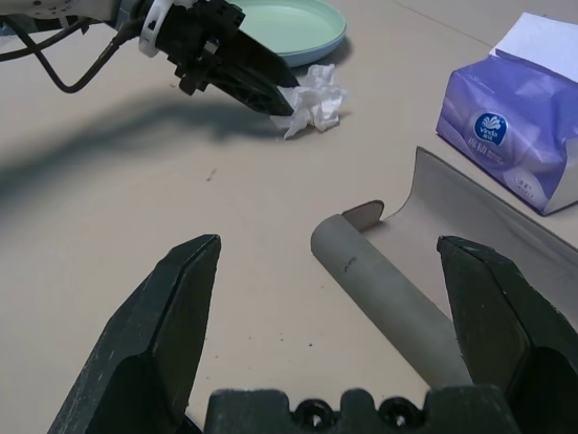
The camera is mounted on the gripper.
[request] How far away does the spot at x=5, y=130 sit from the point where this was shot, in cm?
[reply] 34.9 centimetres.
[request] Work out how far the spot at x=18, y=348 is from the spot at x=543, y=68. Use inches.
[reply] 14.7 inches.
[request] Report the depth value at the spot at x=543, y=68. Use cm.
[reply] 28.9 centimetres.
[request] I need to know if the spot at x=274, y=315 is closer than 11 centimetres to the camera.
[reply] No.
